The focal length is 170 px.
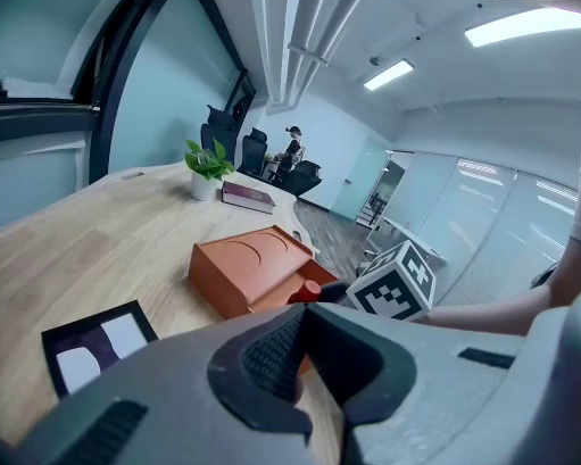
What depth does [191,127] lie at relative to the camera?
1.404 metres

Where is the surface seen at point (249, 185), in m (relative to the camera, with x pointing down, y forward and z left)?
(-0.280, 1.008, 0.250)

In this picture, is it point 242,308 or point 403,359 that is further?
point 242,308

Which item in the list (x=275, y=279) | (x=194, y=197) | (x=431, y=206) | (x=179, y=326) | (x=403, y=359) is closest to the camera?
(x=403, y=359)

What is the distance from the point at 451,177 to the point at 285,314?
3.610 metres

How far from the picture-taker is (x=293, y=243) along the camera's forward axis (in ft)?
1.493

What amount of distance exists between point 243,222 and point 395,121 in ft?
16.762

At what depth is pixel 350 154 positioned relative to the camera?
397.6 centimetres

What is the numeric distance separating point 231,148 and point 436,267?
3268mm

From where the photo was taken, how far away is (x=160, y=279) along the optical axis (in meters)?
0.272

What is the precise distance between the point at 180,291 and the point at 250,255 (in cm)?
14.7

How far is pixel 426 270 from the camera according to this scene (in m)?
0.170

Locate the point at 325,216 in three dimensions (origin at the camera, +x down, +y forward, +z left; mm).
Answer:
(-399, 4250, -887)

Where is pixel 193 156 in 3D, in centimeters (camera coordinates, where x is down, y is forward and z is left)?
(-25.9, 52.6, 33.9)

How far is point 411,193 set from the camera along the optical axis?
3.058 metres

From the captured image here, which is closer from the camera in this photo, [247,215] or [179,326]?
[179,326]

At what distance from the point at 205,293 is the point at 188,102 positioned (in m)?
1.651

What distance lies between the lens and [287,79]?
2.031 meters

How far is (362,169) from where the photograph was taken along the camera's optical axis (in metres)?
4.167

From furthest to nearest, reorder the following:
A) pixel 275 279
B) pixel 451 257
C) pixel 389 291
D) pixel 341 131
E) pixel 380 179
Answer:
pixel 380 179 > pixel 341 131 > pixel 451 257 > pixel 275 279 > pixel 389 291

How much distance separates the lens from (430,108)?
106.59 inches

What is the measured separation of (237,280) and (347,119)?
459.3 centimetres

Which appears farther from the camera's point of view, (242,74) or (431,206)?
(431,206)
